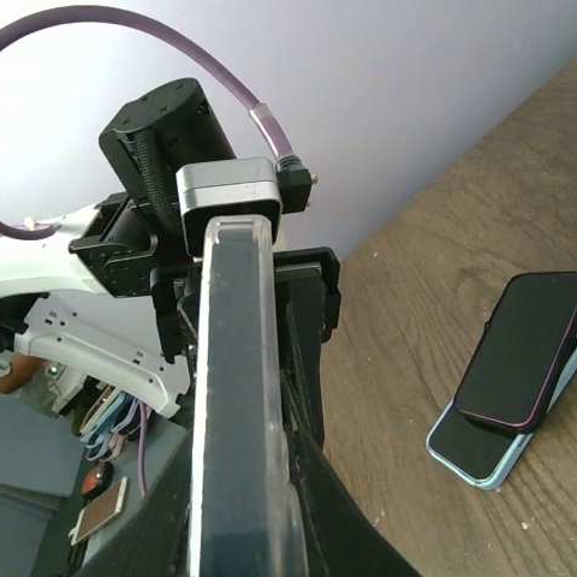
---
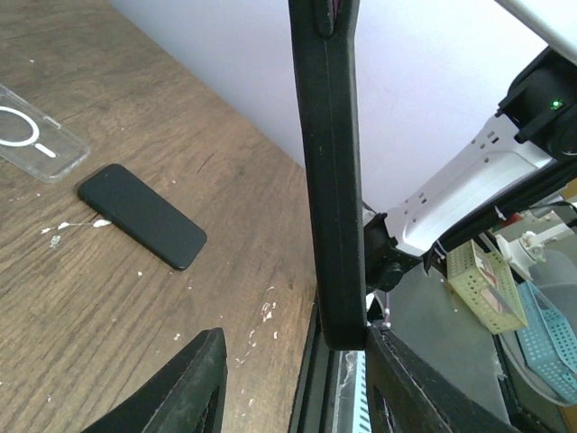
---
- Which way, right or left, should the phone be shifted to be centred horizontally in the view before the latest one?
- Left
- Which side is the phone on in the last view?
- Left
